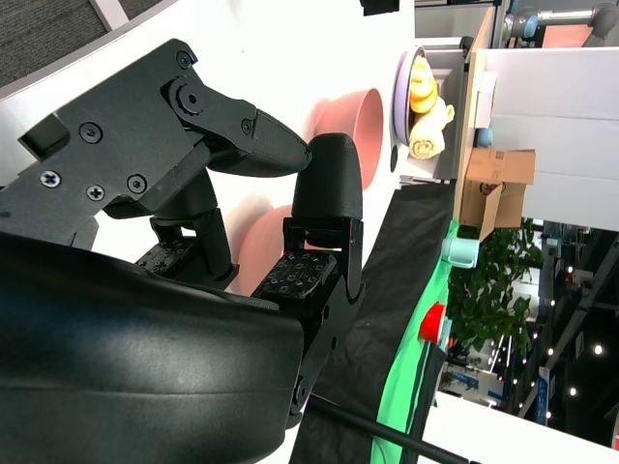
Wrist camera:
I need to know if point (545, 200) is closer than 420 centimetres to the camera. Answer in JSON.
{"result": true}

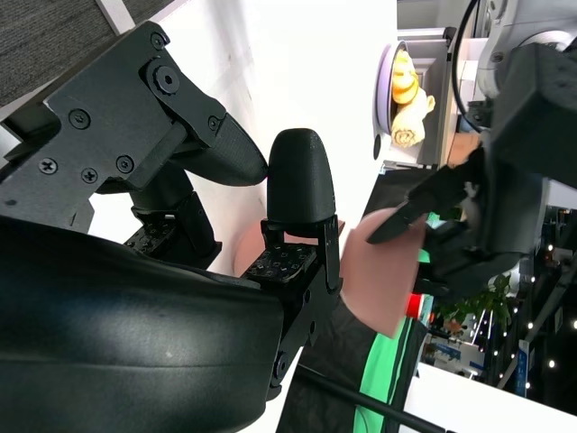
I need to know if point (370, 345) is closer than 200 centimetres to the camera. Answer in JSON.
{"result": true}

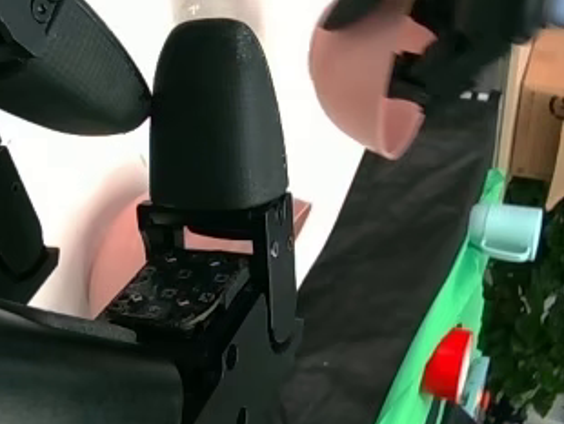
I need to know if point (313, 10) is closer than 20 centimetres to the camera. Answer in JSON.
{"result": false}

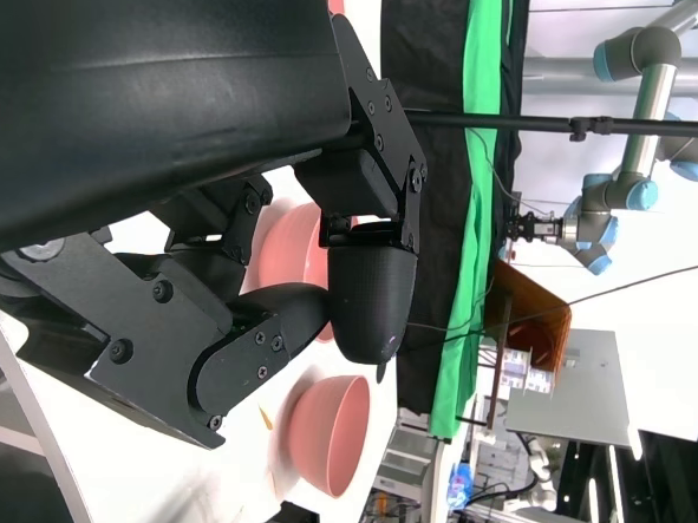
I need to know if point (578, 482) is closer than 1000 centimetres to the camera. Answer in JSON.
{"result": true}

